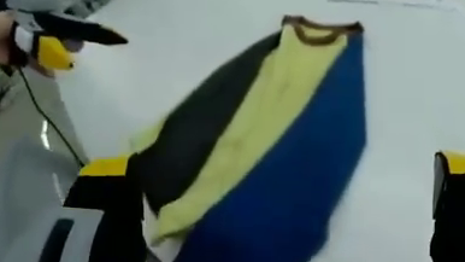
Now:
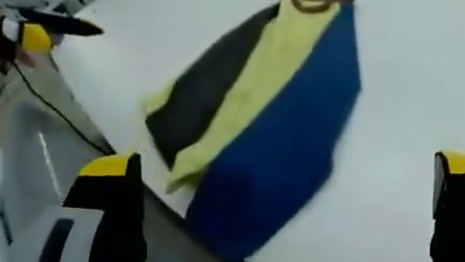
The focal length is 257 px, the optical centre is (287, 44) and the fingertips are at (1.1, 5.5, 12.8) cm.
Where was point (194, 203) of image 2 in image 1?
[179, 258]
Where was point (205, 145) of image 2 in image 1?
[191, 202]
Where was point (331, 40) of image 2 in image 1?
[337, 79]
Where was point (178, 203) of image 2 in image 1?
[165, 254]
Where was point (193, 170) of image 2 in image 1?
[177, 229]
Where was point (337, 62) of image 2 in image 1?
[342, 105]
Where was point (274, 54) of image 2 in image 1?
[272, 94]
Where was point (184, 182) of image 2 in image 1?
[170, 237]
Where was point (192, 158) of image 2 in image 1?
[176, 216]
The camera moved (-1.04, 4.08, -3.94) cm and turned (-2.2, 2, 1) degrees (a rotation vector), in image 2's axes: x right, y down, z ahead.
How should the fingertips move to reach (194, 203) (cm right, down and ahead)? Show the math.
Match in image 1: (179, 258)
Lens distortion: too large to triangulate
Depth: about 21.2 cm
Right of the camera: about -9.5 cm
Down from the camera: about 16.2 cm
From the fingertips = (right, down, depth) - fingertips = (-9.5, 16.2, 21.2) - (1.1, 5.5, 12.8) = (-10.6, 10.7, 8.4) cm
Would the fingertips close on that exact spot? no
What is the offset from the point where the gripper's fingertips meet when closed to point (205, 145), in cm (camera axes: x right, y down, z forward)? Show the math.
Match in image 1: (191, 202)
Lens distortion: too large to triangulate
Depth: about 25.5 cm
Right of the camera: about -9.0 cm
Down from the camera: about 11.0 cm
From the fingertips = (right, down, depth) - fingertips = (-9.0, 11.0, 25.5) - (1.1, 5.5, 12.8) = (-10.1, 5.5, 12.7) cm
Would the fingertips close on that exact spot? no
